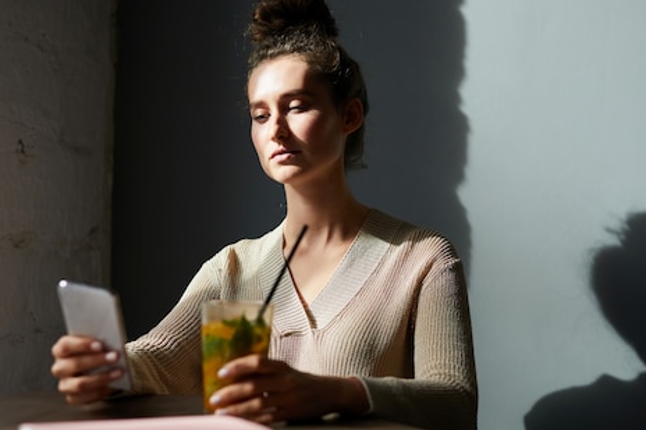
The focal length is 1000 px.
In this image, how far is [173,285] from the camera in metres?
2.11

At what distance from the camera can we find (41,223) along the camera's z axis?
78.2 inches

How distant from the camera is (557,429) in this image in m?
1.78

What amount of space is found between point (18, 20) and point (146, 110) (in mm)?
344

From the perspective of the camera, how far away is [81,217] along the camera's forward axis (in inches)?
82.7

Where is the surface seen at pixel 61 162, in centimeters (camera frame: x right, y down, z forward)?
(-53, -11, 204)

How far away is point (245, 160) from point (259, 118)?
1.48ft

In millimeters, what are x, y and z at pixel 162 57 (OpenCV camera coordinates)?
(-344, -337, 2149)

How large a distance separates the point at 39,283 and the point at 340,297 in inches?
28.3

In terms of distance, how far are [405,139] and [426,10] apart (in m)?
0.25

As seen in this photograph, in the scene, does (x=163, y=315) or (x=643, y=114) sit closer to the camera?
(x=643, y=114)

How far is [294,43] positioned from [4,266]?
2.35 feet

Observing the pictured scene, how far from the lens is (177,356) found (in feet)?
5.19

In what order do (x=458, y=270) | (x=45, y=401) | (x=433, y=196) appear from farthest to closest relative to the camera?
(x=433, y=196)
(x=458, y=270)
(x=45, y=401)

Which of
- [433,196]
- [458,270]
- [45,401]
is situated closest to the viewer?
[45,401]

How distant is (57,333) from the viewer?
205 cm

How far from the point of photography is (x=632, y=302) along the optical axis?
1.73 meters

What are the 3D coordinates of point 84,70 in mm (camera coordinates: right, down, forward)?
(-500, -303, 2104)

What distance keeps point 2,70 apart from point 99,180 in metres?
0.35

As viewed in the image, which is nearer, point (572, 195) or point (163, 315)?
point (572, 195)

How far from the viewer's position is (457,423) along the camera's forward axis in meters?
1.34

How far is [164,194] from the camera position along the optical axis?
2.13 m

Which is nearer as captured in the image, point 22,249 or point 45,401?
point 45,401
